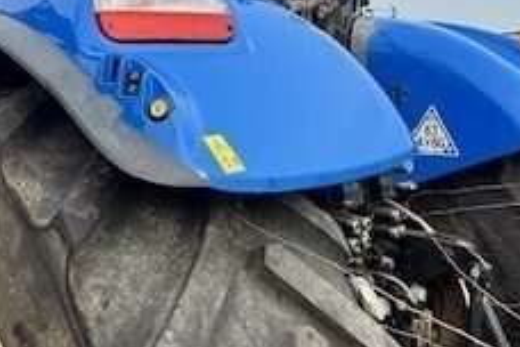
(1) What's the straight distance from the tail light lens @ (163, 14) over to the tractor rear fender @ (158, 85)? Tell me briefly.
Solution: Around 0.2 m.
